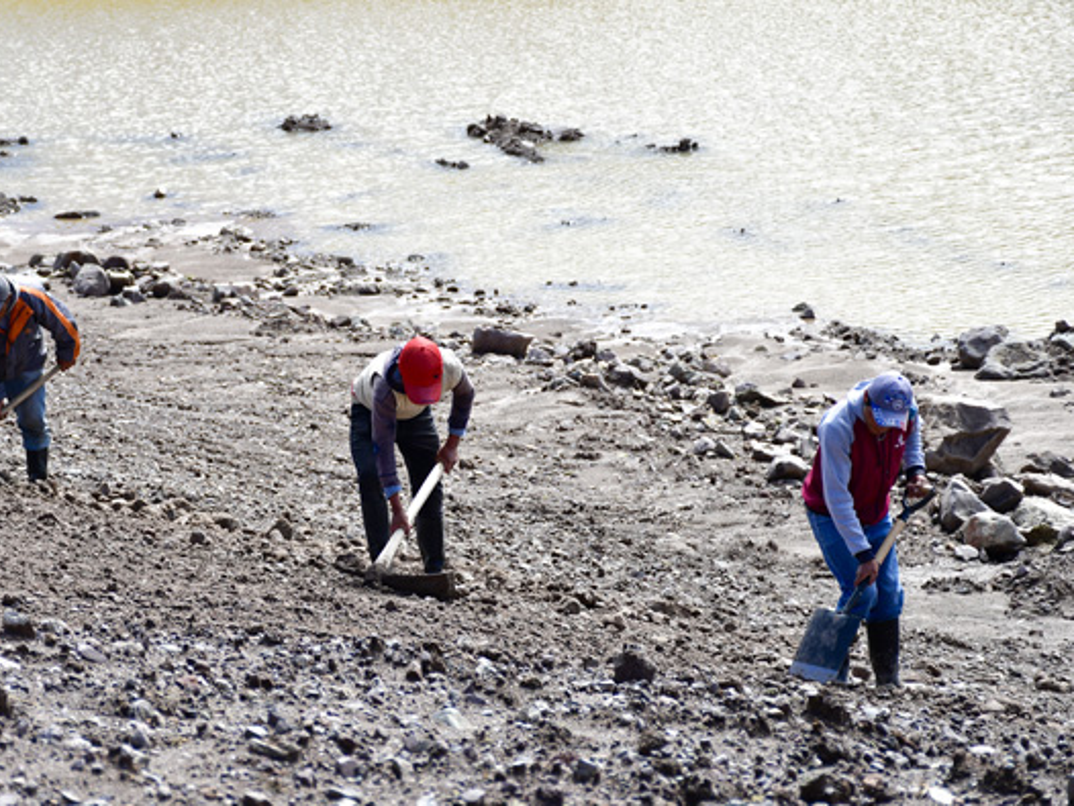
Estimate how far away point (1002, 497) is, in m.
17.008
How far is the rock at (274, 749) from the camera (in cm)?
920.3
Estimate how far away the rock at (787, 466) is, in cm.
1840.6
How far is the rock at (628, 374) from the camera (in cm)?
2210.2
